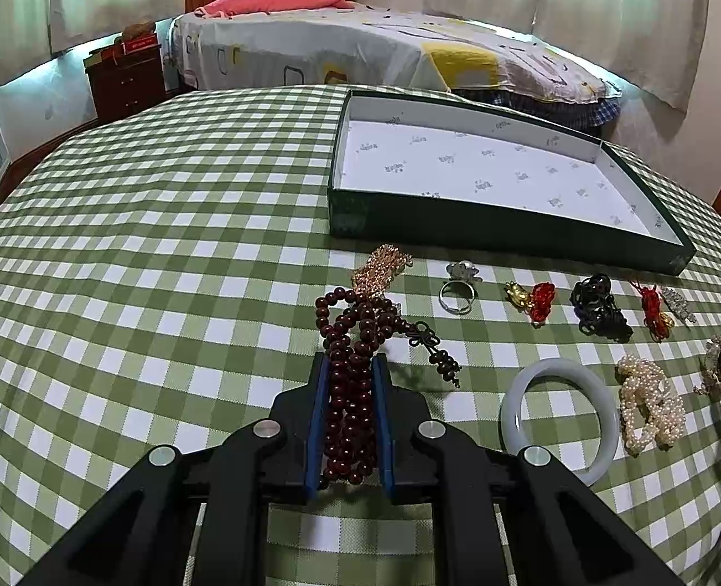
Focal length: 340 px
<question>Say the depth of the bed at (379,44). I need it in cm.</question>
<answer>50.7 centimeters</answer>
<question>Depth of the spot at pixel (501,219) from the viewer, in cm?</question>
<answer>19.1 centimeters</answer>
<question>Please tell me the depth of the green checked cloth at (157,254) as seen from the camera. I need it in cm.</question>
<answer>19.0 centimeters</answer>
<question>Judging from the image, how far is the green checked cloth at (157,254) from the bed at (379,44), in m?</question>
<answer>0.561 meters</answer>
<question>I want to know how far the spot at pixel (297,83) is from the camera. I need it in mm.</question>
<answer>734 millimeters</answer>
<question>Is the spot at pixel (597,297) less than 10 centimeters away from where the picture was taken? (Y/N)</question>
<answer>N</answer>
